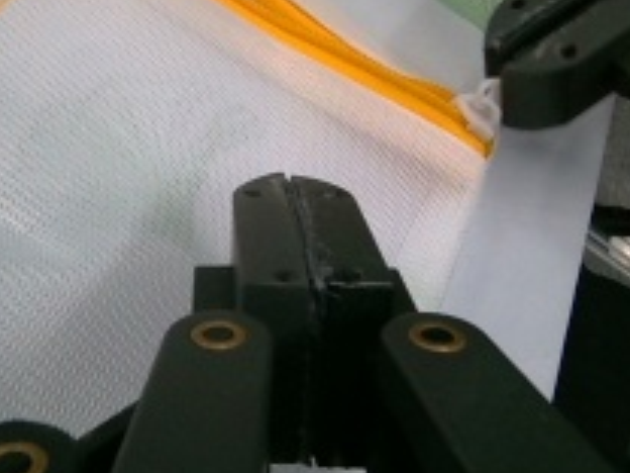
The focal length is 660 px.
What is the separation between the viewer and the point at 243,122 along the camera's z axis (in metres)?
0.124

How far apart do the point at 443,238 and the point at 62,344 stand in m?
0.077

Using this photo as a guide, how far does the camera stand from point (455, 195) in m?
0.141

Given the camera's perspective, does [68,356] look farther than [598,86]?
No

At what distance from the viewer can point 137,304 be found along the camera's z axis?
98 millimetres

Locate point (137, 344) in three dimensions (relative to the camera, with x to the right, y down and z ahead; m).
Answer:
(-0.026, 0.016, 0.095)

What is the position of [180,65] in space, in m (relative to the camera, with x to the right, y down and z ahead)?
(-0.026, -0.033, 0.123)

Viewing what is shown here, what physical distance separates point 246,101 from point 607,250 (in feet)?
4.021

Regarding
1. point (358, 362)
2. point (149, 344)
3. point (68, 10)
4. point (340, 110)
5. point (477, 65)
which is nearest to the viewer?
point (358, 362)

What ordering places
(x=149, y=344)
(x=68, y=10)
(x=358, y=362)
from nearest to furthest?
(x=358, y=362) → (x=149, y=344) → (x=68, y=10)

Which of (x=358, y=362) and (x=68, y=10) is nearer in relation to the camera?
(x=358, y=362)

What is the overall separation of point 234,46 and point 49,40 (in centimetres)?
3.7

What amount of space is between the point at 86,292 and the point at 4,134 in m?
0.029

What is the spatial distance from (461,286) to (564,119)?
1.55 inches

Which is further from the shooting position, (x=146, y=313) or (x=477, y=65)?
(x=477, y=65)

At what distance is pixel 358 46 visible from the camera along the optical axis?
5.81 inches

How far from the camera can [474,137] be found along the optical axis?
0.491 ft

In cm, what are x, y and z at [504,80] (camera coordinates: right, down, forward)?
(3.6, -3.0, 13.3)

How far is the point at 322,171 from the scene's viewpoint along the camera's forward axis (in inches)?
5.05

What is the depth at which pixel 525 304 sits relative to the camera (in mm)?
138

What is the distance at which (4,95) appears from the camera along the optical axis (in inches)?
4.01

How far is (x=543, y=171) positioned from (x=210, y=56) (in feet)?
0.272

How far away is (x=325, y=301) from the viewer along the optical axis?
0.069 meters
